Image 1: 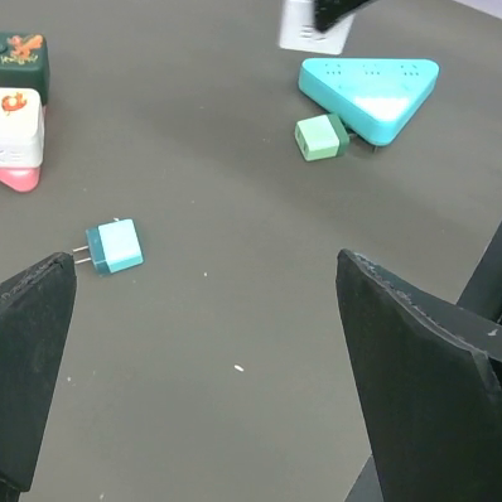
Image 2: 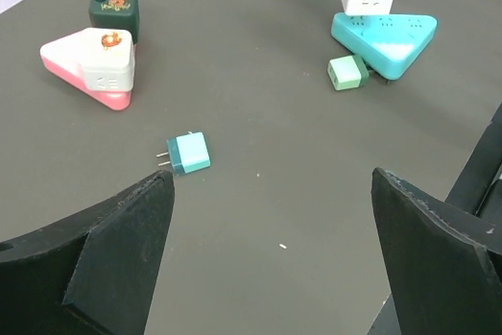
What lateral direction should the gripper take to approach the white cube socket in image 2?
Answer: left
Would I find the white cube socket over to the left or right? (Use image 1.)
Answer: left
